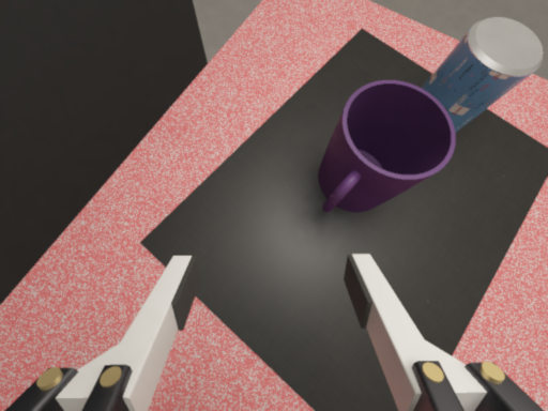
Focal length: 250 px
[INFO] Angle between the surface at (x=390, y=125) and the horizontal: 88 degrees
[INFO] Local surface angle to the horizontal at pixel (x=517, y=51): 0 degrees
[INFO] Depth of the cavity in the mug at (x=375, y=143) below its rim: 106 millimeters
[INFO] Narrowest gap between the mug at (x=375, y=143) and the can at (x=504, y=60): 74 millimeters
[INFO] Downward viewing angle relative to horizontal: 73 degrees
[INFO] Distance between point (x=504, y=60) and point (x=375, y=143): 131 millimeters
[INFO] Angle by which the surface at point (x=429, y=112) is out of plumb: 0 degrees
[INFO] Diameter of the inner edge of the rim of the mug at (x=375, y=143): 88 millimeters
